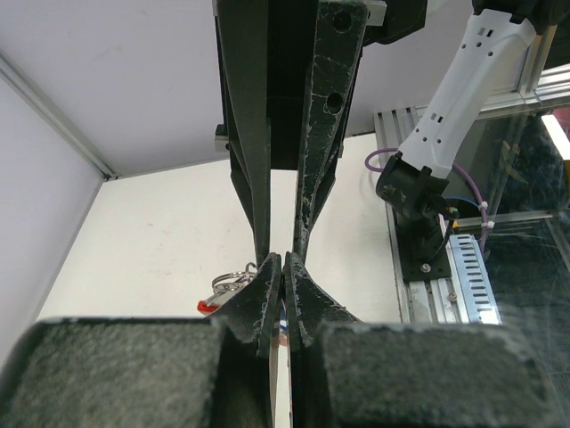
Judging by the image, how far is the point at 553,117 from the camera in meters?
0.640

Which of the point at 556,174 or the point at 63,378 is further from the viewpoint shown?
the point at 556,174

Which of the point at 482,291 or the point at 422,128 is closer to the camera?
the point at 422,128

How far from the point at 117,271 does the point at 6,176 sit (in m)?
0.302

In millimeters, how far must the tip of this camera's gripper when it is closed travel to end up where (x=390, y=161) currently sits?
374

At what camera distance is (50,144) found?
0.819 meters

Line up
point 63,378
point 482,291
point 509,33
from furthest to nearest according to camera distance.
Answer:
1. point 482,291
2. point 509,33
3. point 63,378

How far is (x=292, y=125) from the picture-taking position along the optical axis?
194mm

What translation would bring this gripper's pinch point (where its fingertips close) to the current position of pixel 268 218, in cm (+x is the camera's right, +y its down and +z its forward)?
(-0.8, -1.8, 1.2)

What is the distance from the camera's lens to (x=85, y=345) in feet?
0.107

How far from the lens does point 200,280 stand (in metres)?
0.639

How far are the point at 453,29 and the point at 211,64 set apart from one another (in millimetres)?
450

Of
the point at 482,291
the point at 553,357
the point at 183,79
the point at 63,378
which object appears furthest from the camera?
the point at 183,79

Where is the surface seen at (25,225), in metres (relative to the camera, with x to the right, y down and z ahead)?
(-0.554, 0.016, 0.736)

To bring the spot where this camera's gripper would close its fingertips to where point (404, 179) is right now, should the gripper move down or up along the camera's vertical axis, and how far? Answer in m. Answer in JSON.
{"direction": "up", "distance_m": 0.069}

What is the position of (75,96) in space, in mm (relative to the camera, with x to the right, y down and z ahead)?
(-472, -271, 775)

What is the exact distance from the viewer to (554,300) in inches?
17.93

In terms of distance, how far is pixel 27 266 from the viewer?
728 millimetres

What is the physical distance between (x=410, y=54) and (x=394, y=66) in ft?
0.112

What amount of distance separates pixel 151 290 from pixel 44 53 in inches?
20.59

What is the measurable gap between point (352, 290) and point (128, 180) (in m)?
0.645

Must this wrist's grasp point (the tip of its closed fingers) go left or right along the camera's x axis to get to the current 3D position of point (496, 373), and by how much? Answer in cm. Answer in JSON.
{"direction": "right", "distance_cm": 1.9}

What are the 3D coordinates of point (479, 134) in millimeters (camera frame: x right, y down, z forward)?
(384, -165, 684)

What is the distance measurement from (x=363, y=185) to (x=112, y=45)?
21.68 inches

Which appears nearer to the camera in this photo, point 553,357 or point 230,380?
point 230,380

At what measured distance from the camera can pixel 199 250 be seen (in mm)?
682

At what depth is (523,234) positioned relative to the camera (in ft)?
1.705
